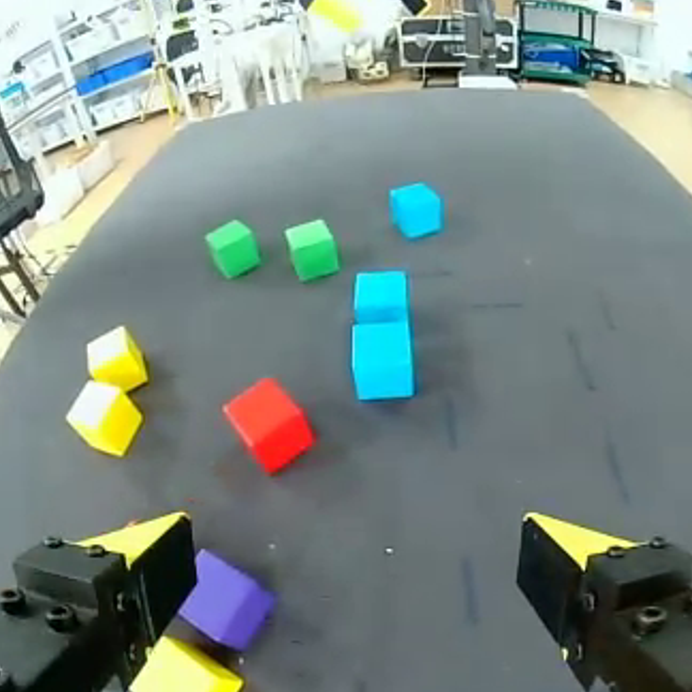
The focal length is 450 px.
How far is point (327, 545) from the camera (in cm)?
19.5
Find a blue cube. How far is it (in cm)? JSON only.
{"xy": [385, 372], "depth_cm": 23.1}
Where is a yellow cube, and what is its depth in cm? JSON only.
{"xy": [105, 415], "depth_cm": 22.1}
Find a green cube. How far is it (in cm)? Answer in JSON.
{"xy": [312, 250], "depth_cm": 30.7}
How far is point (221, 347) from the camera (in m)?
0.288
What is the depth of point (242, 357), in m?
0.280
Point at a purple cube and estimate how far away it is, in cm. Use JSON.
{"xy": [227, 607], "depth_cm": 15.0}
